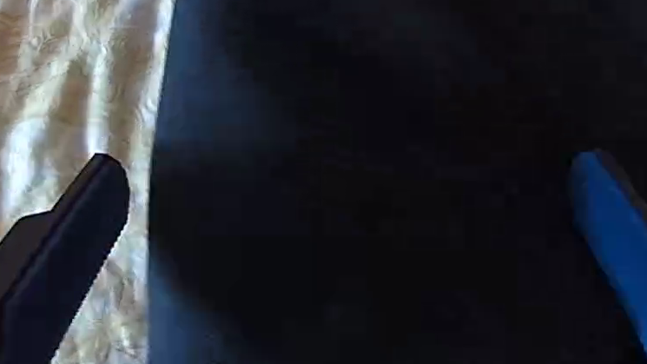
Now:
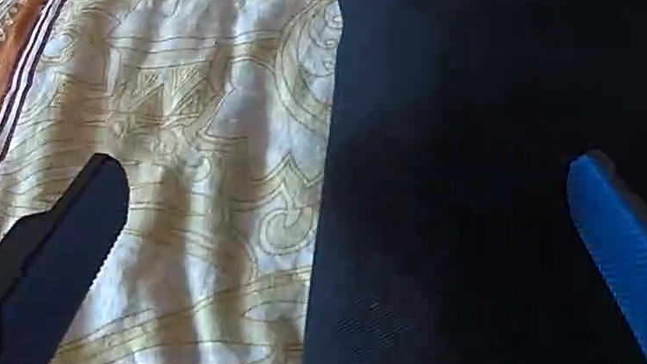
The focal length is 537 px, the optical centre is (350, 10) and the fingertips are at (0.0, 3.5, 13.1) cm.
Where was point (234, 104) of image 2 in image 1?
[128, 4]
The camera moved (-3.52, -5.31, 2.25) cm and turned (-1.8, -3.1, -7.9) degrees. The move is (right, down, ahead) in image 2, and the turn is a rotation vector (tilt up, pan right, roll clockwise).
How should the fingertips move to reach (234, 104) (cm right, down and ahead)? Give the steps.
In image 1: (128, 4)
Lens distortion: significant, but it mostly cancels in the depth
Without the rotation = (128, 4) rotated by (1.8, 3.1, 7.9) degrees = (165, -40)
Shift in y = -40 - 104 = -144 px
Pixels from centre = -40 - 10 = -50 px
Depth = (focal length × move down - pixels from centre × move ahead) / shift = (537 × (-5.31) - (-50) × 2.25) / (-144) = (-2851.47 - (-112.5)) / (-144) = -2738.97 / (-144) = 19.0 cm
Right of the camera = (x - centre x) × depth / focal length = (234 - 350) × 19.0 / 537 = -4.1 cm
Down from the camera = (y - centre y) × depth / focal length = (104 - 10) × 19.0 / 537 = 3.3 cm
Offset = (right, down, depth) - fingertips = (-4.1, 3.3, 19.0) - (0.0, 3.5, 13.1) = (-4.1, -0.2, 5.9) cm
If I closed now, would that point be between the fingertips? no
